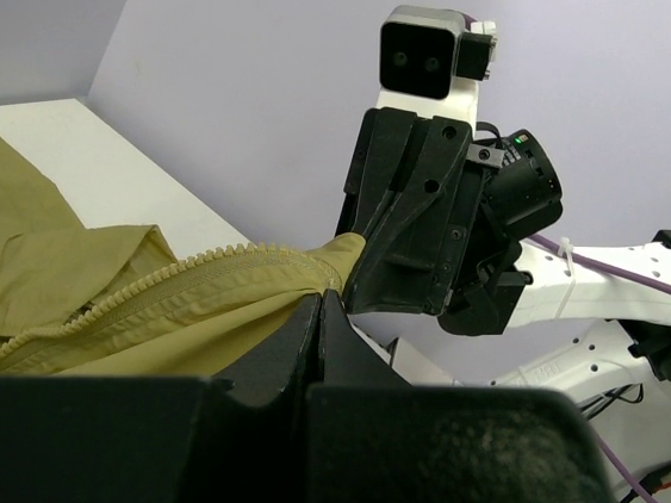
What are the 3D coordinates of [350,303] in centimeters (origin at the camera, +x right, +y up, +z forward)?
(0.6, -2.0, 18.5)

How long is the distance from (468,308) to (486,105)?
41.1 centimetres

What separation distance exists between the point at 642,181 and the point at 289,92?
53.1 centimetres

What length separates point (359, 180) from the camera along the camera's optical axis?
0.23 meters

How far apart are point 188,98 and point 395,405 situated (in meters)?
0.80

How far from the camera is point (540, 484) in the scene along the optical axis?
29mm

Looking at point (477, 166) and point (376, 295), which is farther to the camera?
point (477, 166)

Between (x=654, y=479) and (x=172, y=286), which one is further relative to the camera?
(x=654, y=479)

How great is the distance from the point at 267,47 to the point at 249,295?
0.63 meters

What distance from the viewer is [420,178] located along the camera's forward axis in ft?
0.72

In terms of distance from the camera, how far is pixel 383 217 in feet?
0.69

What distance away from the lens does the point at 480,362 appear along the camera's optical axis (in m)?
0.83

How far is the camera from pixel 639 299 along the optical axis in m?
0.40

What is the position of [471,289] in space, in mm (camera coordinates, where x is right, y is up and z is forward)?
(100, -27, 341)

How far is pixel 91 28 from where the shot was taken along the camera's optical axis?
68.7 cm

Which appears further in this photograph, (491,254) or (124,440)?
(491,254)

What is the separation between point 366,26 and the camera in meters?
0.65

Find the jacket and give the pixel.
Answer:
[92,299]
